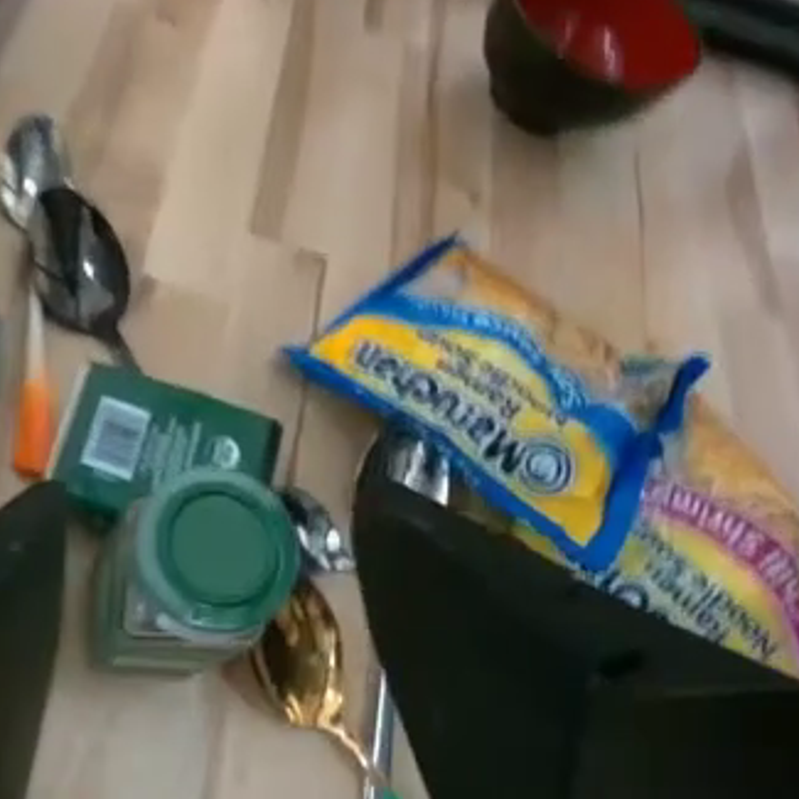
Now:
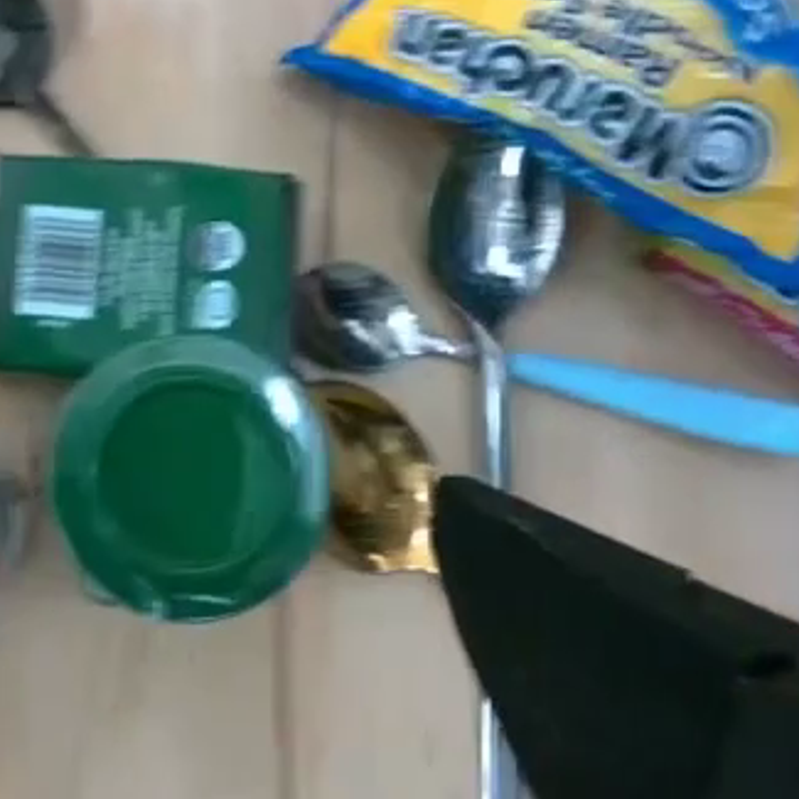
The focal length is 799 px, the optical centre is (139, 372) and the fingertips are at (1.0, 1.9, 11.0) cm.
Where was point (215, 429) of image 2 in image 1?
[234, 519]
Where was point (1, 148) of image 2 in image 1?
[92, 358]
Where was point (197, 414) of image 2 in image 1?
[225, 508]
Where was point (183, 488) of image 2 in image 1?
[212, 549]
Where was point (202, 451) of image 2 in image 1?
[226, 530]
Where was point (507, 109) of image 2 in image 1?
[419, 414]
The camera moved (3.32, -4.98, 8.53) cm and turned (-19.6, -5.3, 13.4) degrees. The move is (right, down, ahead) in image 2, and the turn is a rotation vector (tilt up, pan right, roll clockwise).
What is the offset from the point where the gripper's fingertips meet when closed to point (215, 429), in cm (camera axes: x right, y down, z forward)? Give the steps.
In image 1: (234, 519)
Lens distortion: small
Corrected for the turn = (234, 519) rotated by (19.6, 5.3, -13.4) degrees = (310, 210)
Shift in y = 210 − 429 = -219 px
Pixels from centre = 210 − 372 = -162 px
Depth = (focal length × move down − pixels from centre × move ahead) / shift = (799 × (-4.98) − (-162) × 8.53) / (-219) = (-3979.02 − (-1381.86)) / (-219) = -2597.16 / (-219) = 11.9 cm
Right of the camera = (x − centre x) × depth / focal length = (215 − 139) × 11.9 / 799 = 1.1 cm
Down from the camera = (y − centre y) × depth / focal length = (429 − 372) × 11.9 / 799 = 0.8 cm
Offset = (right, down, depth) − fingertips = (1.1, 0.8, 11.9) − (1.0, 1.9, 11.0) = (0.1, -1.1, 0.9) cm
Between the fingers? maybe
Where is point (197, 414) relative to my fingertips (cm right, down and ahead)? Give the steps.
In image 1: (225, 508)
Lens distortion: small
Corrected for the turn = (225, 508) rotated by (19.6, 5.3, -13.4) degrees = (299, 201)
Shift in y = 201 − 414 = -213 px
Pixels from centre = 201 − 372 = -171 px
Depth = (focal length × move down − pixels from centre × move ahead) / shift = (799 × (-4.98) − (-171) × 8.53) / (-213) = (-3979.02 − (-1458.63)) / (-213) = -2520.39 / (-213) = 11.8 cm
Right of the camera = (x − centre x) × depth / focal length = (197 − 139) × 11.8 / 799 = 0.9 cm
Down from the camera = (y − centre y) × depth / focal length = (414 − 372) × 11.8 / 799 = 0.6 cm
Offset = (right, down, depth) − fingertips = (0.9, 0.6, 11.8) − (1.0, 1.9, 11.0) = (-0.1, -1.3, 0.8) cm
Between the fingers? maybe
